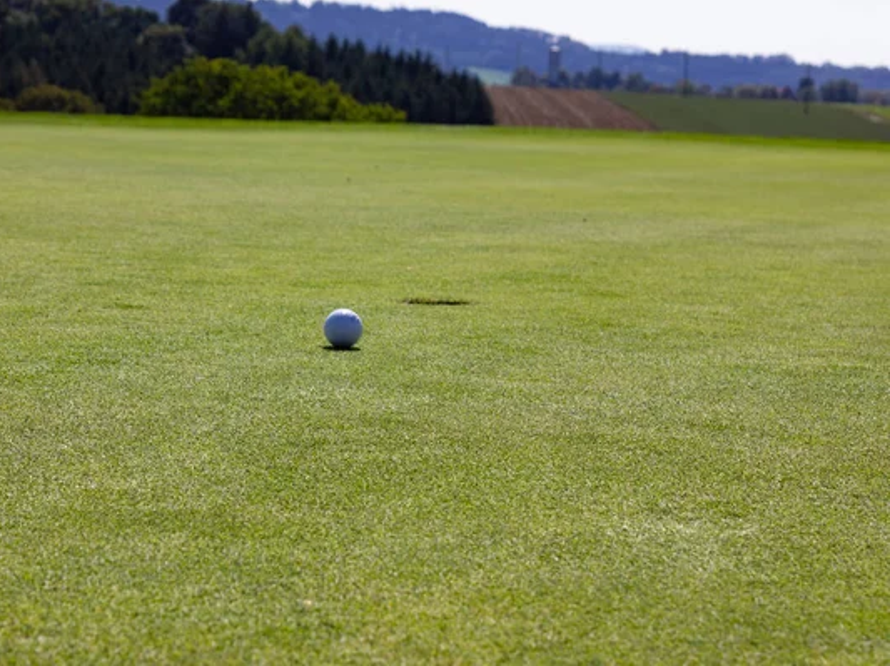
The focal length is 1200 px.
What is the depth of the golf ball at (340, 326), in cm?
653.1
